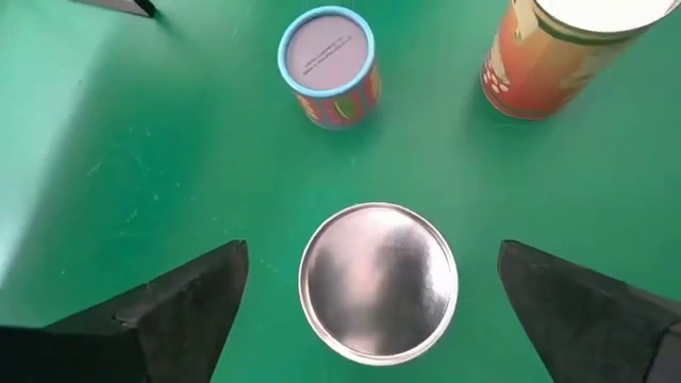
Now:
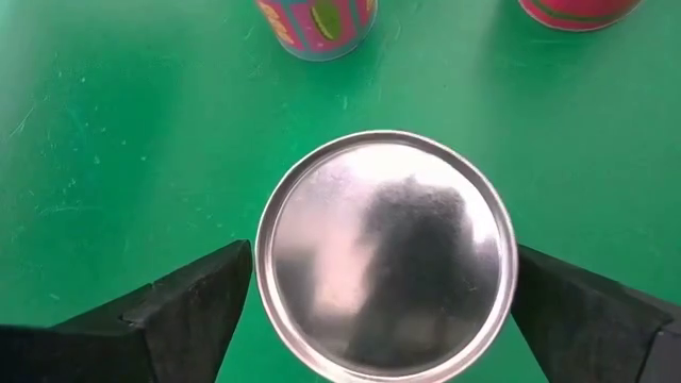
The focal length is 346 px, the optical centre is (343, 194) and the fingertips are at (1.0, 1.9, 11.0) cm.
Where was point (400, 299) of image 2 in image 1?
[388, 309]
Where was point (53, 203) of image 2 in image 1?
[118, 230]
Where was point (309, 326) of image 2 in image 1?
[328, 320]
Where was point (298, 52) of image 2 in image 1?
[320, 124]
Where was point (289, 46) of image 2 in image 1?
[315, 120]
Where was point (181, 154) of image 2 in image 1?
[222, 194]
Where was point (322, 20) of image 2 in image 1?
[341, 107]
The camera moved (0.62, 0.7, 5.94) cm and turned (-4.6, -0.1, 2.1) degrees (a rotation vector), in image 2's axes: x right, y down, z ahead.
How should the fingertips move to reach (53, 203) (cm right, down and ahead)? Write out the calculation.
Match in image 1: (118, 230)
Lens distortion: small
Corrected for the turn = (118, 230) rotated by (4.6, 0.1, -2.1) degrees = (121, 210)
Shift in x = 121 - 53 = 68 px
Pixels from centre = 121 - 343 = -222 px
Depth = (focal length · move right - pixels from centre · move ahead) / shift = (346 · 0.62 - (-222) · 5.94) / 68 = (214.52 - (-1318.68)) / 68 = 1533.2 / 68 = 22.5 cm
Right of the camera ≈ -19.1 cm
Down from the camera ≈ 0.6 cm
From the fingertips = (right, down, depth) - fingertips = (-19.1, 0.6, 22.5) - (1.0, 1.9, 11.0) = (-20.1, -1.3, 11.5) cm
Would the fingertips close on that exact spot? no
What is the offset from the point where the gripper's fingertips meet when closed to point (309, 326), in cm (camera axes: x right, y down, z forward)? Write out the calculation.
Match in image 1: (328, 320)
Lens distortion: small
Corrected for the turn = (328, 320) rotated by (4.6, 0.1, -2.1) degrees = (333, 290)
Shift in y = 290 - 326 = -36 px
Pixels from centre = 290 - 194 = 96 px
Depth = (focal length · move down - pixels from centre · move ahead) / shift = (346 · 0.7 - 96 · 5.94) / (-36) = (242.2 - 570.24) / (-36) = -328.04 / (-36) = 9.1 cm
Right of the camera = (x - centre x) · depth / focal length = (309 - 343) · 9.1 / 346 = -0.9 cm
Down from the camera = (y - centre y) · depth / focal length = (326 - 194) · 9.1 / 346 = 3.5 cm
From the fingertips = (right, down, depth) - fingertips = (-0.9, 3.5, 9.1) - (1.0, 1.9, 11.0) = (-1.9, 1.6, -1.9) cm
Would the fingertips close on that exact spot? yes
